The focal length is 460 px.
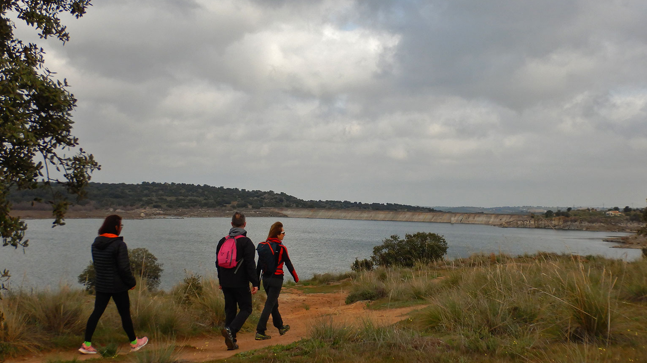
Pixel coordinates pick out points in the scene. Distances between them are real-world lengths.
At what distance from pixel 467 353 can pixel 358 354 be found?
4.88 ft

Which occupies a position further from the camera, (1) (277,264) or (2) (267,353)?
(1) (277,264)

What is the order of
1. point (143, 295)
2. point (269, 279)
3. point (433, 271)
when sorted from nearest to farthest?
point (269, 279)
point (143, 295)
point (433, 271)

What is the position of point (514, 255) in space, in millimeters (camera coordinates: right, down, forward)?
(7809, 3050, 18365)

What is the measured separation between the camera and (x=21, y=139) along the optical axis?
3293 mm

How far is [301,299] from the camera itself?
1654 cm

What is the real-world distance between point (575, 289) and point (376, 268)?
57.0 feet

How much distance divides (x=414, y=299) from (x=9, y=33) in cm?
1090

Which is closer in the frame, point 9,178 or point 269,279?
point 9,178

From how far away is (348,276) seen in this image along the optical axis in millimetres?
24421

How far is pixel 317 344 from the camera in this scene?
688 cm

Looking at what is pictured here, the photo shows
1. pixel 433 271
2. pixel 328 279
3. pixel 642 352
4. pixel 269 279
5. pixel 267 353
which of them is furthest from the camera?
pixel 328 279

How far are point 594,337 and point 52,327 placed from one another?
876 centimetres

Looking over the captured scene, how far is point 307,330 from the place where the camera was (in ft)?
26.1

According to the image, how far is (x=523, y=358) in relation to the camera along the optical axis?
222 inches

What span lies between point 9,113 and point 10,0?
52.0 inches

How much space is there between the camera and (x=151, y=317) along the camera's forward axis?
8.90m

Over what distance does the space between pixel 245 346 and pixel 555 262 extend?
7.61 meters

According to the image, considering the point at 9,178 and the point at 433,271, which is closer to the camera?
the point at 9,178

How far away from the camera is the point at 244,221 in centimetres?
811

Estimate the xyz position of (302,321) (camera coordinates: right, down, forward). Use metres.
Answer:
(-0.49, 3.33, 10.91)

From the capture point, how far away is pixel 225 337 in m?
7.69

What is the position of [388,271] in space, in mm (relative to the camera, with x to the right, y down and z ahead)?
(2616, 3600, 18308)
